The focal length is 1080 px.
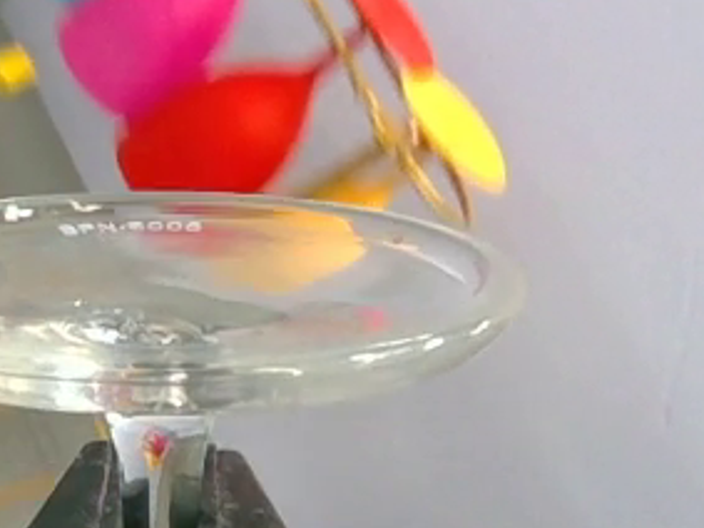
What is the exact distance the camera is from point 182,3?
0.607m

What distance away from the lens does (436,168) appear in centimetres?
53.9

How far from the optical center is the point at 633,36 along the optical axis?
2.498 ft

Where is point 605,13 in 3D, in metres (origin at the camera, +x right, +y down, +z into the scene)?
(0.164, -0.165, 0.767)

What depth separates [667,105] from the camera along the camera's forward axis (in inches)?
29.77

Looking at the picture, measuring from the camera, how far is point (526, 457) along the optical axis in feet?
2.635

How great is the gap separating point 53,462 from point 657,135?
45.6cm

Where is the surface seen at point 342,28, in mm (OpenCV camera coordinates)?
(-9, -132, 626)

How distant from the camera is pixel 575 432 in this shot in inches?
31.04

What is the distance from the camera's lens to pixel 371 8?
557 millimetres

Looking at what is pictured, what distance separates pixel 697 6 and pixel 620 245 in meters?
0.159

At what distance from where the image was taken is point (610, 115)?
2.524 ft

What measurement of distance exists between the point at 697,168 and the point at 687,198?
0.020 meters

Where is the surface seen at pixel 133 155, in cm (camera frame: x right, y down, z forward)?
(-12.7, -6.2, 61.2)

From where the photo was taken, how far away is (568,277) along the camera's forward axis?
78.5 cm
